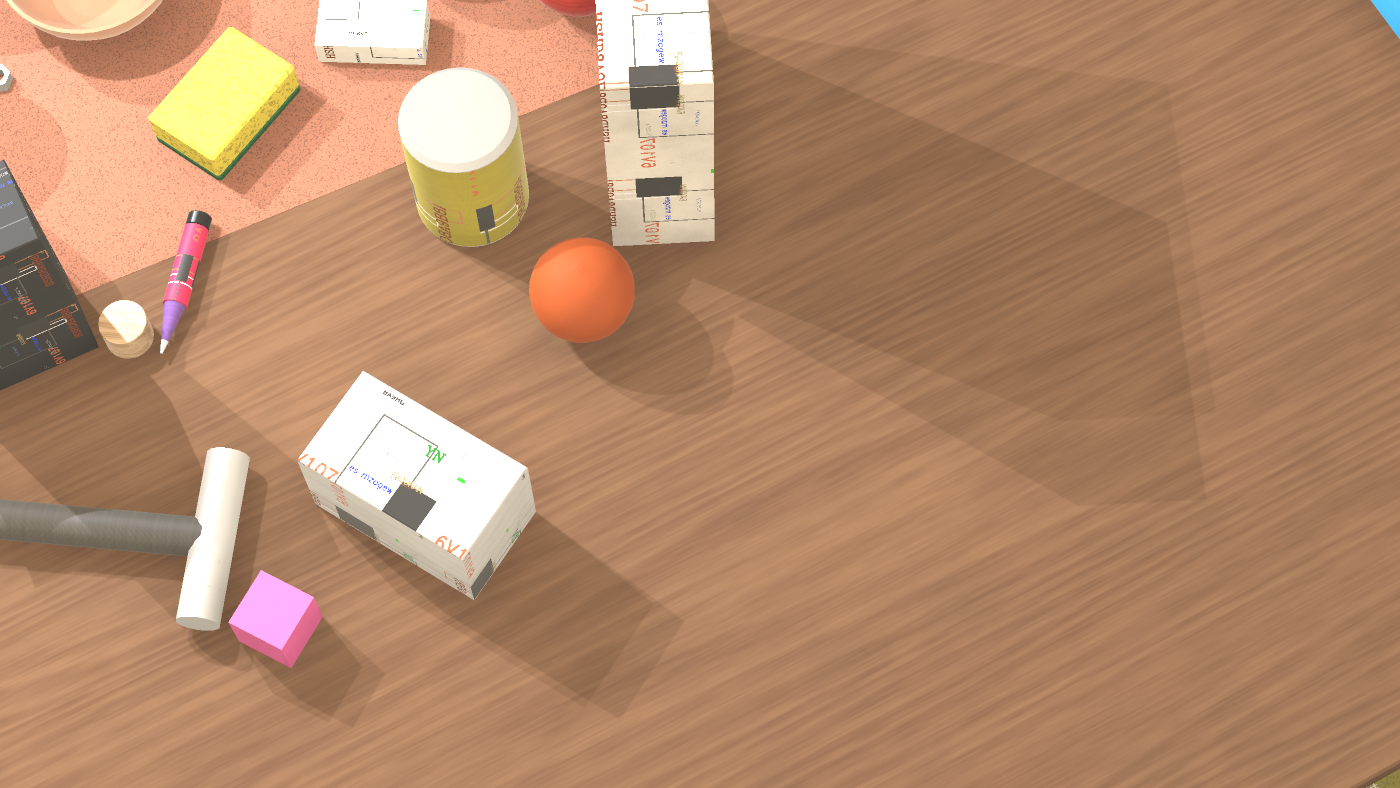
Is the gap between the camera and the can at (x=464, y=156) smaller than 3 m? Yes.
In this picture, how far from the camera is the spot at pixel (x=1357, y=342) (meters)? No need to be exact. 1.6 m.
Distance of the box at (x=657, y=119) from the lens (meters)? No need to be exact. 1.5 m.
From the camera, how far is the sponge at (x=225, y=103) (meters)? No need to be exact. 1.7 m.
